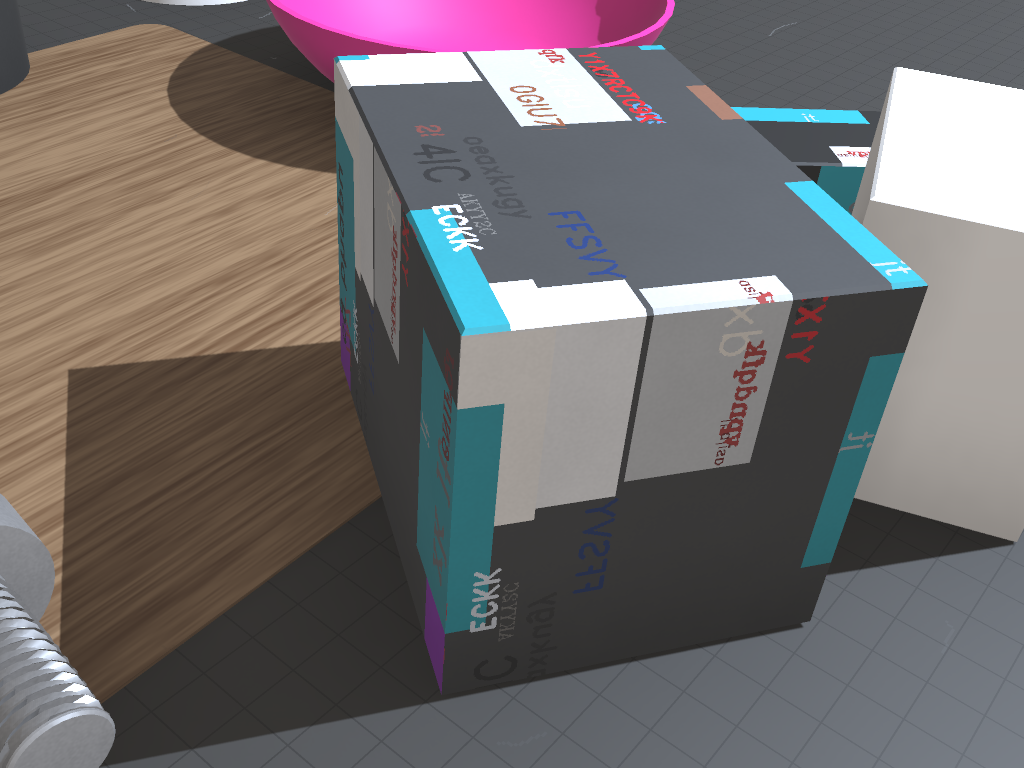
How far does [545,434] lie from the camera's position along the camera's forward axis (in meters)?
0.187

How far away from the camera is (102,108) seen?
17.34 inches

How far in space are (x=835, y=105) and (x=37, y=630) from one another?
1.392 ft

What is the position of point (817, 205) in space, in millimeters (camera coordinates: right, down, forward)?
(60, -35, 213)

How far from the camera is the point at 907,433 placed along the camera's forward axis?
26.6cm

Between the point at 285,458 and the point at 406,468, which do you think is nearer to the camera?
the point at 406,468

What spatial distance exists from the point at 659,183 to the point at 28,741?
0.495ft

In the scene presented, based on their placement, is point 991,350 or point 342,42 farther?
point 342,42

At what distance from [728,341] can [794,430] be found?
0.097 ft

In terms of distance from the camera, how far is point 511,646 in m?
0.219

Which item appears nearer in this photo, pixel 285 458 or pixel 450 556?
pixel 450 556

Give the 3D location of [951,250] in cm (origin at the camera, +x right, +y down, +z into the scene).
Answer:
(9.6, -2.9, 23.8)

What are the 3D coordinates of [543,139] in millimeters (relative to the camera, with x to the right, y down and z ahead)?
(7, -51, 229)

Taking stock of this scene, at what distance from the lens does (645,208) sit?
20.7 cm

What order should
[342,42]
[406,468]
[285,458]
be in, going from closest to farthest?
[406,468] < [285,458] < [342,42]

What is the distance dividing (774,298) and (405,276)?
0.069 m

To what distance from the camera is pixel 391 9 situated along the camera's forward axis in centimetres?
50.8

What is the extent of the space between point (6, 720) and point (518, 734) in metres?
0.094

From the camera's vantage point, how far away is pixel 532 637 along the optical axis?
0.720 ft

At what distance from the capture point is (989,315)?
24.3 cm

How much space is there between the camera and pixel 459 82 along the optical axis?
25.1cm

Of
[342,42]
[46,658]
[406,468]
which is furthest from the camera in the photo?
[342,42]
